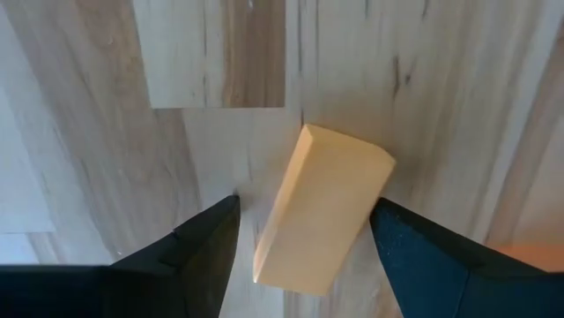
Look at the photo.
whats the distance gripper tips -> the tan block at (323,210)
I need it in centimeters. 1.3
